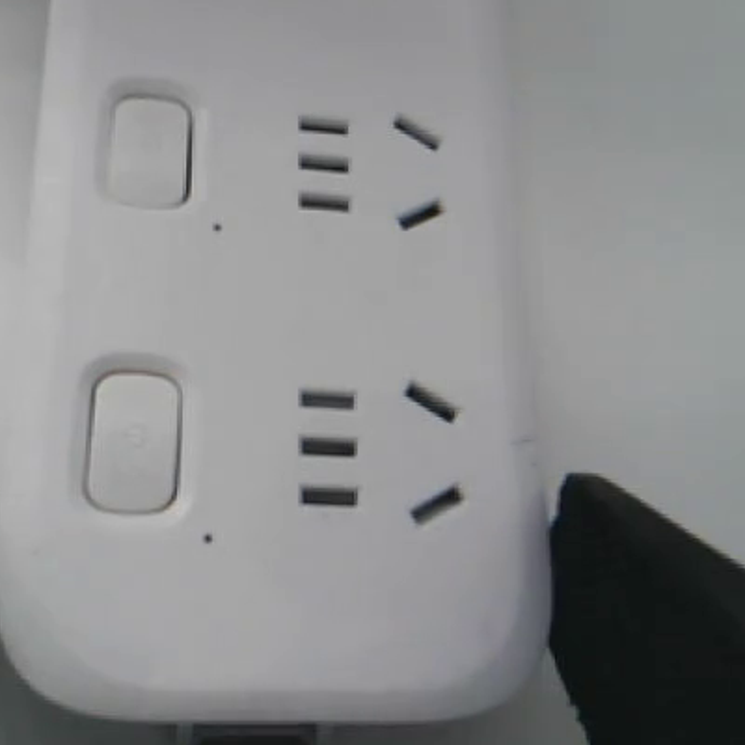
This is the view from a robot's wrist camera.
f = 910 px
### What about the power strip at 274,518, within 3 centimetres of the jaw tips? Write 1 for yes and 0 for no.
1

